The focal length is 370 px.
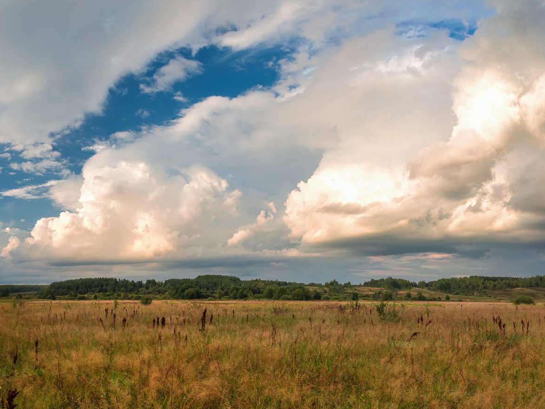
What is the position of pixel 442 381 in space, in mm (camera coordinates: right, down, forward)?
(3298, 3442, 6697)

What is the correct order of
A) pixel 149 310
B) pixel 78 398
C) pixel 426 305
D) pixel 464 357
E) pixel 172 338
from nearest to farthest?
1. pixel 78 398
2. pixel 464 357
3. pixel 172 338
4. pixel 149 310
5. pixel 426 305

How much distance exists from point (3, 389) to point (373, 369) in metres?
6.80

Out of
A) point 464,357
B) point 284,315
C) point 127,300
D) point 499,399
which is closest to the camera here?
point 499,399

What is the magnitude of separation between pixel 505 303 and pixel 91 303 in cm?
5657

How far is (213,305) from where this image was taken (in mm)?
36678

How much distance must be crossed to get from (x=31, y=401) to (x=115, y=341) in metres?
5.03

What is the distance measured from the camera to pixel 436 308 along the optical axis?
29.3 m

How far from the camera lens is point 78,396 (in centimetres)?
675

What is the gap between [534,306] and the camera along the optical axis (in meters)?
38.9

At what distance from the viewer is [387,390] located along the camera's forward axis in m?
5.95

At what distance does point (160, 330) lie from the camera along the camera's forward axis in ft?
44.4

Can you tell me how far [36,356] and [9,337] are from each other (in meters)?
5.48

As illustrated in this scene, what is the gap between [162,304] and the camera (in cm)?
4005

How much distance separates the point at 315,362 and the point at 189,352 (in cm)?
295

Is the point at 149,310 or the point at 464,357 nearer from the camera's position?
the point at 464,357

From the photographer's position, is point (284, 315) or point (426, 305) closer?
point (284, 315)

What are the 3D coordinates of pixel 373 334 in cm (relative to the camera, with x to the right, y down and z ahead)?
(352, 447, 1217)

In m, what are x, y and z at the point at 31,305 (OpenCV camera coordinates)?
(-21.09, 9.18, 36.17)

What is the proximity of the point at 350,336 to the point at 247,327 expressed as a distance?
4775mm

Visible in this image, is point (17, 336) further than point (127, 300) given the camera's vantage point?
No

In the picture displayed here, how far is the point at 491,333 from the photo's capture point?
1178 centimetres

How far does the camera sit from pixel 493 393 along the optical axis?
18.5 ft
